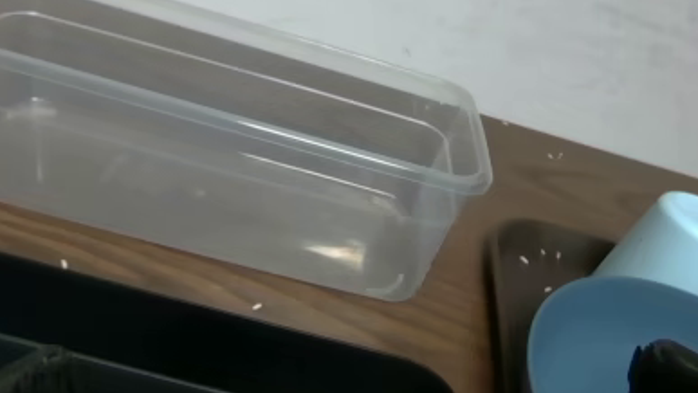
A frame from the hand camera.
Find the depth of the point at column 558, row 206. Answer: 497mm
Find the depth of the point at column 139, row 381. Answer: 270mm
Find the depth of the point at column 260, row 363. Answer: 269mm
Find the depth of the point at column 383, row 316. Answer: 343mm
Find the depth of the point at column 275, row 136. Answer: 280mm
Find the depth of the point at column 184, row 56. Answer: 393mm
